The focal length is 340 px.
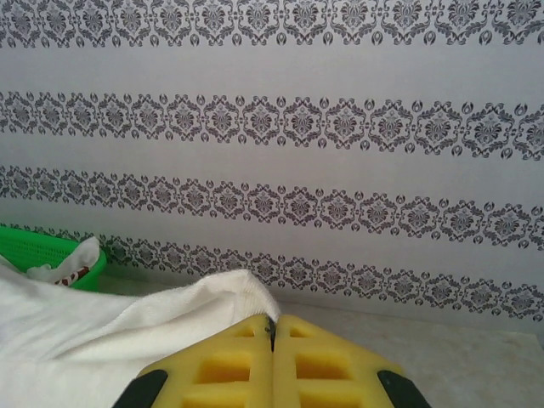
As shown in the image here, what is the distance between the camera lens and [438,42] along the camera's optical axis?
391 millimetres

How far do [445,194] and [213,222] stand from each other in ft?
1.204

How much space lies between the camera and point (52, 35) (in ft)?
1.598

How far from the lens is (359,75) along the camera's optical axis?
1.398 feet

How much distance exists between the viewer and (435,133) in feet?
1.436

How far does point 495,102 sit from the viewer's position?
1.331 ft

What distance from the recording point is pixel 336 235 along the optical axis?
54.0 cm

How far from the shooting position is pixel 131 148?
549 millimetres

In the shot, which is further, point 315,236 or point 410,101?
point 315,236

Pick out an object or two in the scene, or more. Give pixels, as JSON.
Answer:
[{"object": "cream-white t-shirt", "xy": [145, 332]}]

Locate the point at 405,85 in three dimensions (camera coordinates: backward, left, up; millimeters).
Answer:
(-419, -169, 154)

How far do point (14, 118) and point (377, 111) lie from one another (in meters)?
0.599

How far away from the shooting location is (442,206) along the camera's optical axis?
0.480 m

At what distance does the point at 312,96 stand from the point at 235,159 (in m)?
0.150

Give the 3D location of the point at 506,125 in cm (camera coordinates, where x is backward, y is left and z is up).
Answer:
(-41.4, -29.3, 10.3)

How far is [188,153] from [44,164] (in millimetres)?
290

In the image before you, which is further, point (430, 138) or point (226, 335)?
point (430, 138)

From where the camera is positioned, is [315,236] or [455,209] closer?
[455,209]
